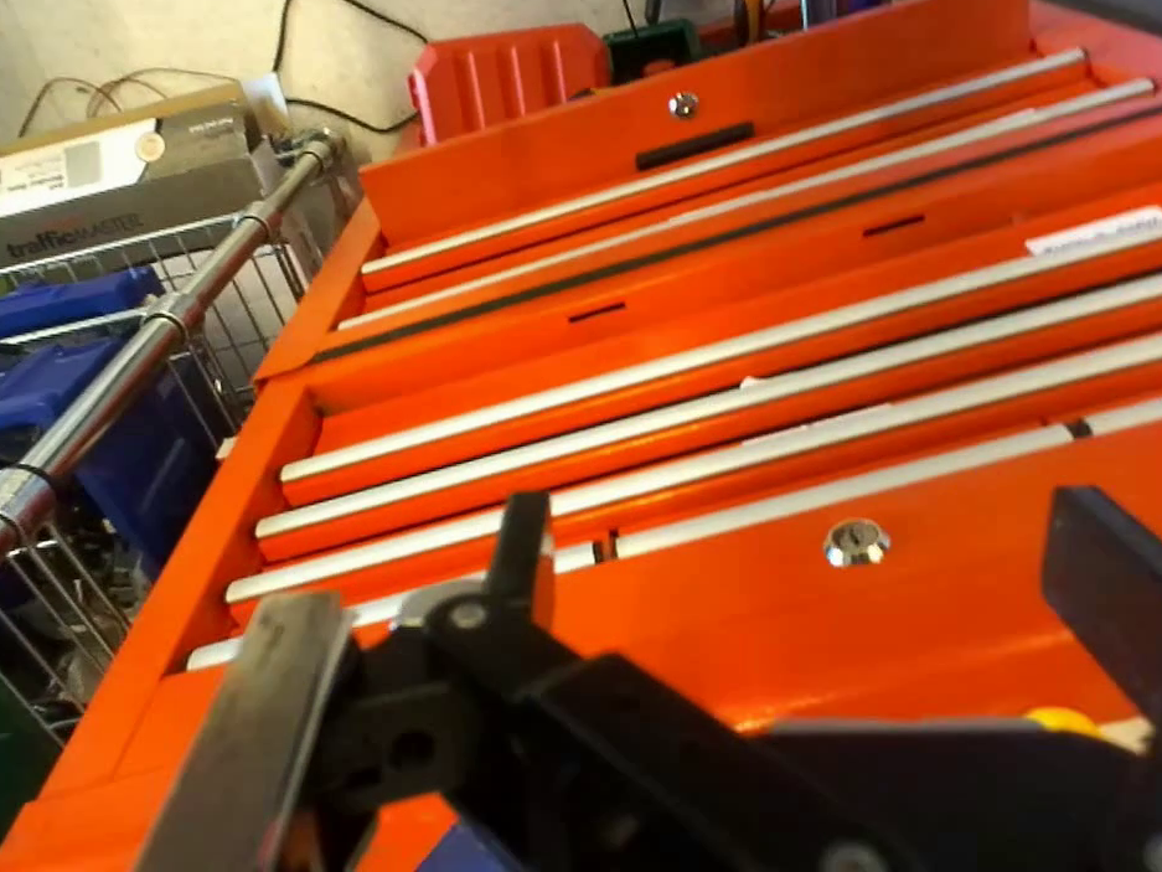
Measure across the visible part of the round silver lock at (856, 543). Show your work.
Real span ≈ 2.2 cm
Endpoints: (823, 547), (890, 539)
Apparent span = √((890 − 823)² + (547 − 539)²) = 67 px
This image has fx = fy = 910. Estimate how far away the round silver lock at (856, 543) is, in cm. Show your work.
Depth = focal length × real span ÷ apparent span = 910 × 2.2 ÷ 67 = 29.9 cm
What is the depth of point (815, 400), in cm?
41.9
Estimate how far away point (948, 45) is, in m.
0.705
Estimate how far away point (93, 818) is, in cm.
30.9
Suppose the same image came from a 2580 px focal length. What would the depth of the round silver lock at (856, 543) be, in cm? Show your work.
Depth = focal length × real span ÷ apparent span = 2580 × 2.2 ÷ 67 = 84.7 cm
